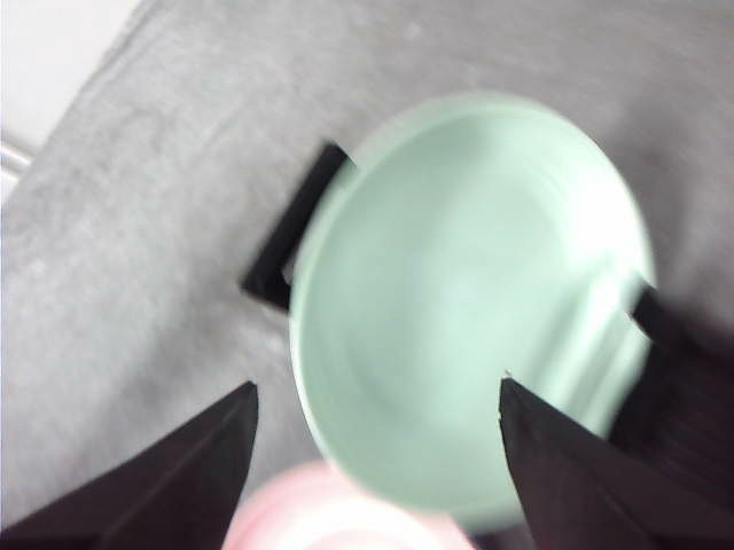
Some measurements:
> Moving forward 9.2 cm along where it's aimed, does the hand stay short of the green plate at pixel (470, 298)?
yes
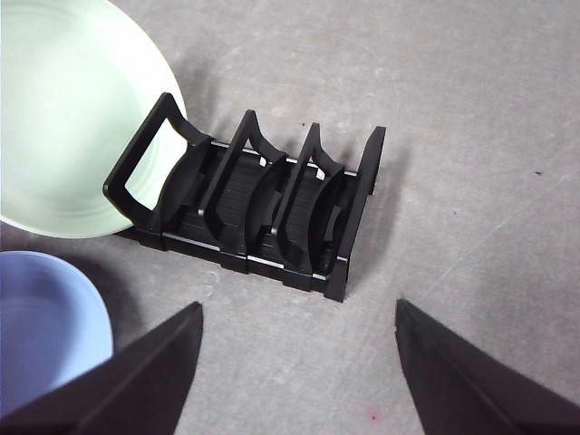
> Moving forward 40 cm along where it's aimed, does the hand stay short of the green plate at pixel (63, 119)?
no
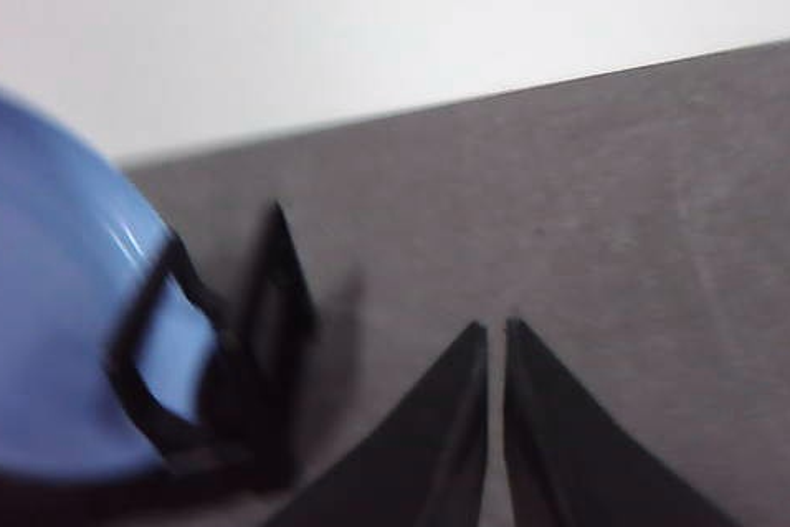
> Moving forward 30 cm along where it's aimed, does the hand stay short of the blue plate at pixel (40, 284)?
no
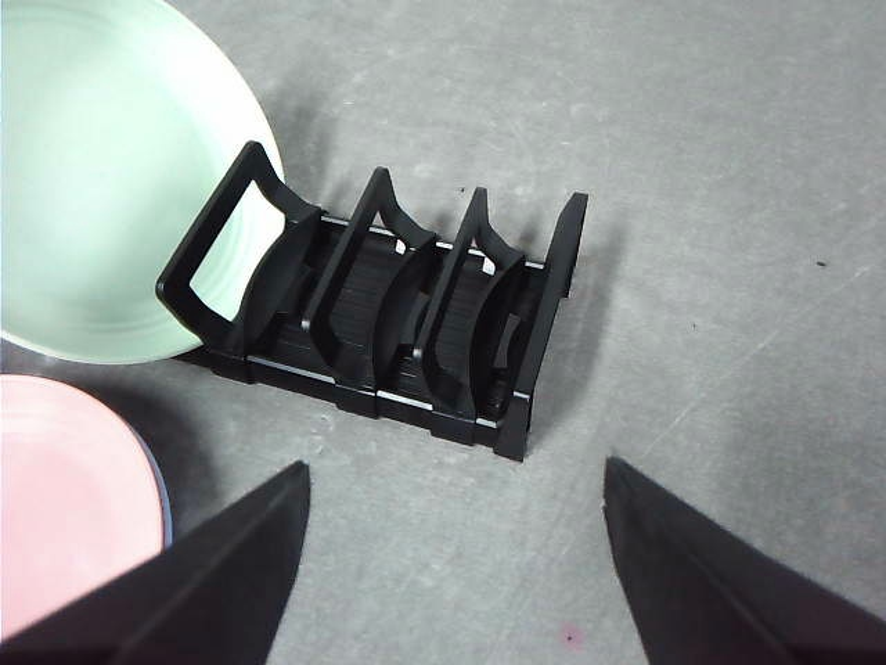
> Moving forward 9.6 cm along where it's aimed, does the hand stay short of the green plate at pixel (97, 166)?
yes
